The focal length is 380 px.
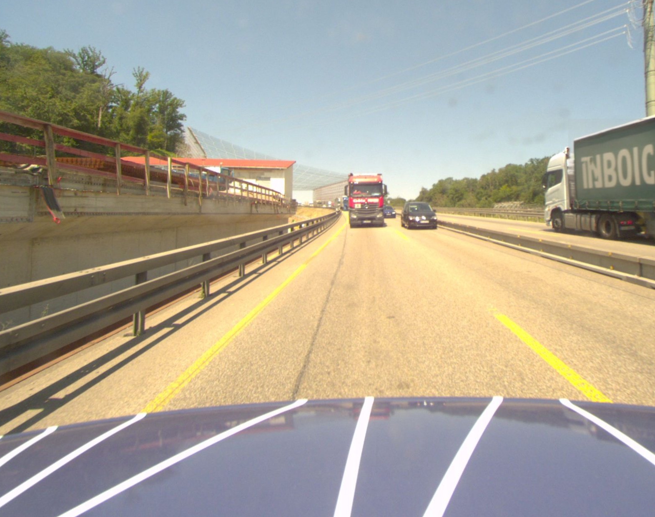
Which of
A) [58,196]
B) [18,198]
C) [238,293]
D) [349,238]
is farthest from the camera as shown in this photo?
[349,238]

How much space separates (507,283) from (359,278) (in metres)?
3.21

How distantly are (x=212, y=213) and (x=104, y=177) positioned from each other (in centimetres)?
928

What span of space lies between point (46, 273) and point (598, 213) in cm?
2010

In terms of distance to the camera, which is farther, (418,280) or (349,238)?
(349,238)

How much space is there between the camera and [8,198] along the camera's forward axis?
30.8ft

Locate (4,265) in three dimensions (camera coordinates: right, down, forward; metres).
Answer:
(-8.12, 0.09, 10.85)

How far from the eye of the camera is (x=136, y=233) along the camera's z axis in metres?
16.5

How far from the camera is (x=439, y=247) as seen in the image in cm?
1396

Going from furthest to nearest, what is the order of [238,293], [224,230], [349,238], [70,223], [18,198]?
[224,230] → [349,238] → [70,223] → [18,198] → [238,293]

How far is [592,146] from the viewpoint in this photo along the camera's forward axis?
13.3 meters

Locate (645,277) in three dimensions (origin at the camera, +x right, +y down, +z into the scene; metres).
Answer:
(5.53, 0.35, 6.08)

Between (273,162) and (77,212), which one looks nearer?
(77,212)

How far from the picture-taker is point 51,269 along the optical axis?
12329mm

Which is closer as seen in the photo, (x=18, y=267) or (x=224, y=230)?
(x=18, y=267)

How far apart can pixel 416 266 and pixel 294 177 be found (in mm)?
51372

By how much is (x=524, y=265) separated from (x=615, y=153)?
6.83m

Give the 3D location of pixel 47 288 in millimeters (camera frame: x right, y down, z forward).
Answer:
(-7996, 768, 12284)

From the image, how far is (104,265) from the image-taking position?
14730 millimetres

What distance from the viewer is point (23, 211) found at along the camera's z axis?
32.0ft

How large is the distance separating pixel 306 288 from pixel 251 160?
5257 cm

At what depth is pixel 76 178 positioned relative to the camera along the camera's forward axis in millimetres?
11384

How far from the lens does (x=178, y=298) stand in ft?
18.3
